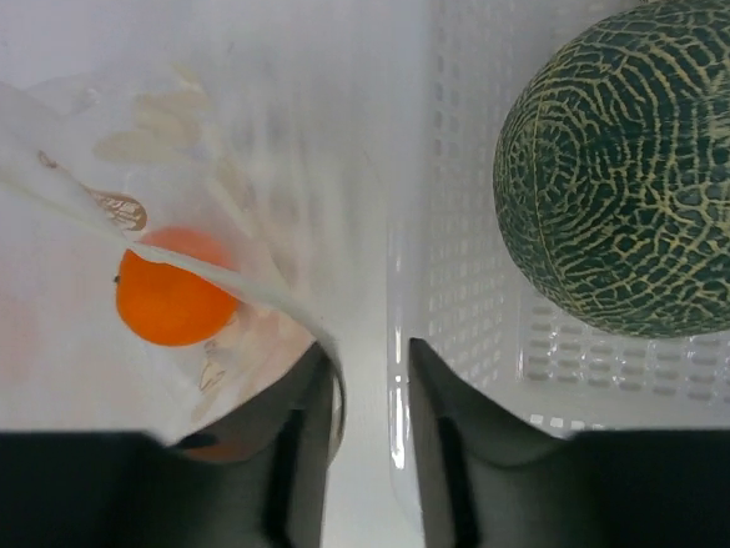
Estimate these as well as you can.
### What depth would a depth sensor at the camera report for the point at (297, 94) (m)? Use a full sentence.
The camera is separated from the point at (297, 94) by 0.309 m.

### Tell me how far it is between the point at (159, 8) and the point at (102, 135). I need it in m. Use a full sentence.
The segment joining the point at (159, 8) and the point at (102, 135) has a length of 0.099 m.

### Tell me which of the point at (458, 83) and the point at (59, 122) sits nearer to the lens. Use a full sentence.
Comparing the point at (458, 83) and the point at (59, 122), the smaller distance from the camera belongs to the point at (458, 83).

### What depth would a depth sensor at the camera report for the point at (8, 20) (m)? Use a full sentence.
The camera sees the point at (8, 20) at a depth of 0.396 m.

### Along the viewing direction, how far away is the point at (102, 135) (m)? Use a full sentence.
The camera's distance to the point at (102, 135) comes out to 0.365 m.

### From the camera's viewpoint, is the point at (689, 63) closer in than the point at (159, 8)?
yes

